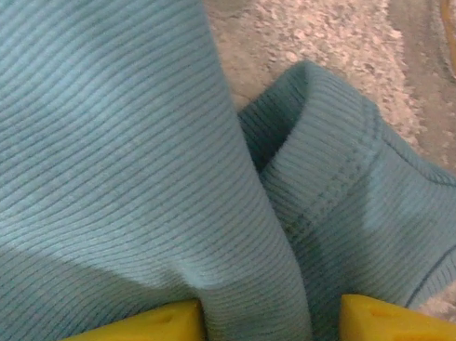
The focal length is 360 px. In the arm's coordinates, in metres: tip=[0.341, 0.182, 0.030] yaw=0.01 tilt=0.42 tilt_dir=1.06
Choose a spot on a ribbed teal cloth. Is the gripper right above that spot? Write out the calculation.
Ribbed teal cloth: pixel (90, 140)
Spot straight below the gripper: (272, 314)
Error right in the picture ≈ -0.037 m
Error up in the picture ≈ 0.044 m
Picture right, in the arm's axes = (cos(yaw), sin(yaw)) = (cos(0.01), sin(0.01)) = (1.000, 0.010)
Picture up, in the arm's axes = (-sin(yaw), cos(yaw)) = (-0.010, 1.000)
Move = error right * picture right + error up * picture up = -0.037 * (1.000, 0.010) + 0.044 * (-0.010, 1.000) = (-0.037, 0.044) m
New position = tip + move = (0.341, 0.182) + (-0.037, 0.044) = (0.304, 0.226) m
Distance to move = sqrt((-0.037)^2 + 0.044^2) = 0.057 m
Lined up (within 0.02 m)? 0.057 >= 0.02, so no
